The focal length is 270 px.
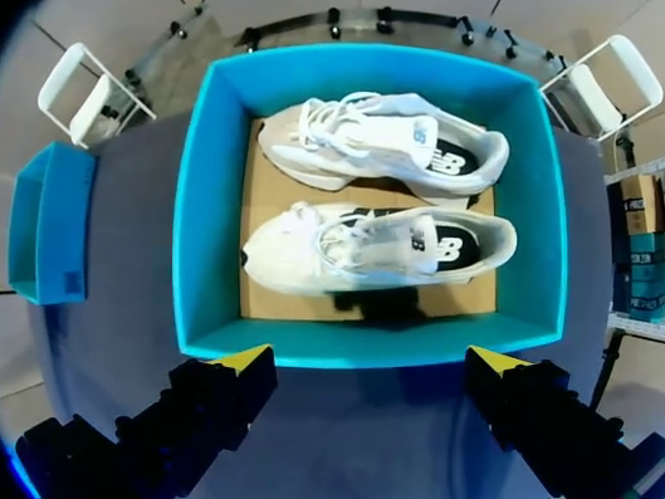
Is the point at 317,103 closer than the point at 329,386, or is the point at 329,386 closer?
the point at 317,103

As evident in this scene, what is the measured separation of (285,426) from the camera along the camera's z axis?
332 millimetres

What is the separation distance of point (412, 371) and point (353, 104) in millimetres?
340

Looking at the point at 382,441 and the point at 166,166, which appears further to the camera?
the point at 166,166

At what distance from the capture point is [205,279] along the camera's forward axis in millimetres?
252

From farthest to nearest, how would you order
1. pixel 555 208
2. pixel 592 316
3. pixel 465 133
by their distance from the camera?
pixel 592 316 > pixel 465 133 > pixel 555 208

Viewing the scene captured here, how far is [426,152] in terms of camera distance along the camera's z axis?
234 mm

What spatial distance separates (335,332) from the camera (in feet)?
0.898

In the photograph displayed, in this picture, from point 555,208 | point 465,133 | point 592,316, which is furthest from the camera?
point 592,316

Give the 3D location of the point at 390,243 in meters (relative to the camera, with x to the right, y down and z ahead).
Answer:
(0.051, -0.006, 0.232)

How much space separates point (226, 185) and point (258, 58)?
0.152 meters

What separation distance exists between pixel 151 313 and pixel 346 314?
324mm

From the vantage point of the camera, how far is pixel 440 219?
0.891 ft

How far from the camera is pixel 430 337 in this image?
0.775ft

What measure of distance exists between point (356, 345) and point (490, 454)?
0.383 meters

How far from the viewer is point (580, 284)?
12.05 inches

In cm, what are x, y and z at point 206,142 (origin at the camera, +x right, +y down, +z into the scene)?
(-13.4, -10.9, 23.8)

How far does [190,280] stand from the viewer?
223mm

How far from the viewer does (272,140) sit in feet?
0.924

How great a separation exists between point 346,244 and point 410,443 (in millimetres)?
329

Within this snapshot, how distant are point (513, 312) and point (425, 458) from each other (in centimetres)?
28.1

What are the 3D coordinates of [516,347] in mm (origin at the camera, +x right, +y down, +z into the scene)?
(162, 89, 184)
